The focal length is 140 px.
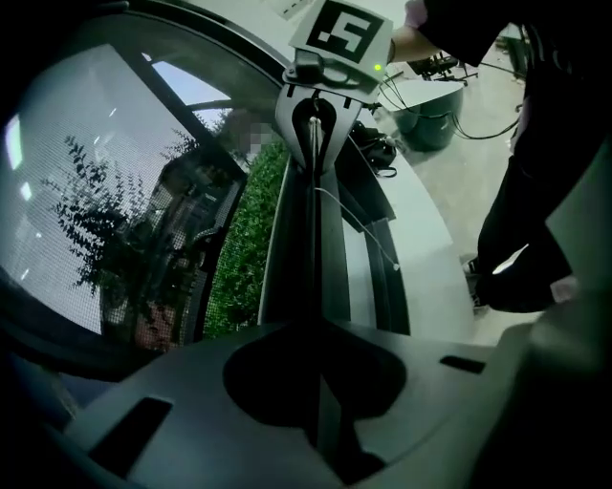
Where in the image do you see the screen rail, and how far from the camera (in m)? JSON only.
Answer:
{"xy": [311, 239], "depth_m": 0.137}

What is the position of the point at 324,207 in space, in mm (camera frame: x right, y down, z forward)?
(18, -42, 158)

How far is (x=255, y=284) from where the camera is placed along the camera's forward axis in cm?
46.2

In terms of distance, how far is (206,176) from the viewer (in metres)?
0.392

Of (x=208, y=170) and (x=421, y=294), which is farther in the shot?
(x=421, y=294)

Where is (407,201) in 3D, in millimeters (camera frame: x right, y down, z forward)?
(602, -264, 754)

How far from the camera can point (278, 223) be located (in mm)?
133

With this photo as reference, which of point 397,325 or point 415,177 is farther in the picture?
point 415,177

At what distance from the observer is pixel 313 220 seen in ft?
0.476

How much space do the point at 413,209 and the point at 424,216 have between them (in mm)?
75

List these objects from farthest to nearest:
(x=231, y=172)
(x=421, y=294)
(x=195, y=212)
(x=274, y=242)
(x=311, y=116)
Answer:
1. (x=421, y=294)
2. (x=231, y=172)
3. (x=195, y=212)
4. (x=311, y=116)
5. (x=274, y=242)

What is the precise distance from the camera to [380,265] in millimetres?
711

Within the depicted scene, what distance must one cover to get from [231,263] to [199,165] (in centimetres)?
40.7

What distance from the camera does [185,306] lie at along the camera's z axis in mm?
280

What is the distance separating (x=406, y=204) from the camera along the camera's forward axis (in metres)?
0.754

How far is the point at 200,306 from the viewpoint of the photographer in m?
0.302

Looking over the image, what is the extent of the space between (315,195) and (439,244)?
787mm

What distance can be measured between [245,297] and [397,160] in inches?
49.92
